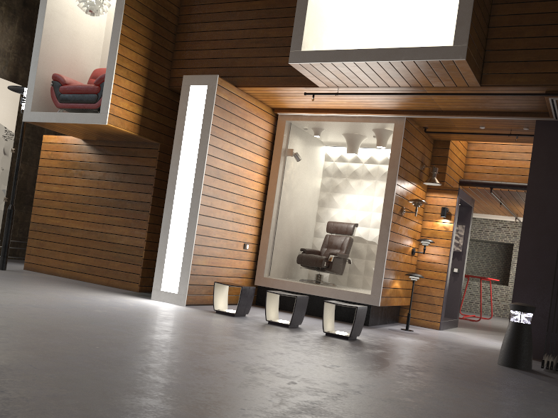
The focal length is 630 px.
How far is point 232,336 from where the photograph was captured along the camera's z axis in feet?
19.6

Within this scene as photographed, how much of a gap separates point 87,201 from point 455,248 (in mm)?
6421

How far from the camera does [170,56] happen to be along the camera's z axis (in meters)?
9.34

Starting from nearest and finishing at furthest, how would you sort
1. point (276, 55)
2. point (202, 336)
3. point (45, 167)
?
1. point (202, 336)
2. point (276, 55)
3. point (45, 167)

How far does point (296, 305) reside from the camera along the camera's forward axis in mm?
7387

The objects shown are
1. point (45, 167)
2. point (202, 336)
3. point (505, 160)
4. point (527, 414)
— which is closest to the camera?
point (527, 414)

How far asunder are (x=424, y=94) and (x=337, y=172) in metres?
3.61

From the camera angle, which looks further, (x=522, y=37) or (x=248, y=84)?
(x=248, y=84)

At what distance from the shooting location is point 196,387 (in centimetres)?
367

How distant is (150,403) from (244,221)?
625 centimetres

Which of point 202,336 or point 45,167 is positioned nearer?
point 202,336

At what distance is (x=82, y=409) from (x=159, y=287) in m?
5.54

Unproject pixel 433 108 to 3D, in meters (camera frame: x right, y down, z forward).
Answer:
(2.05, -1.34, 8.53)

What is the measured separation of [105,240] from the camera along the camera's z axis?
9.53 metres

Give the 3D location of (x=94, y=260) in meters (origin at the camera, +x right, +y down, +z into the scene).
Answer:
(-2.85, 0.79, 9.59)

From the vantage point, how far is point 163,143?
9.36 metres

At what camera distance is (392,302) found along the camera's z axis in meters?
9.35

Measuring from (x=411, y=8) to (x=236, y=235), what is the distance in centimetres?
393

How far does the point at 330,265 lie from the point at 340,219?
131 cm

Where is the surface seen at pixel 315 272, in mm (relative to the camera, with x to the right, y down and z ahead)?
(638, 1131, 11104)

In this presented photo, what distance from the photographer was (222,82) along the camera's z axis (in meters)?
8.49

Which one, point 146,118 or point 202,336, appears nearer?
point 202,336

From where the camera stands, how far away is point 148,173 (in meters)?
9.32
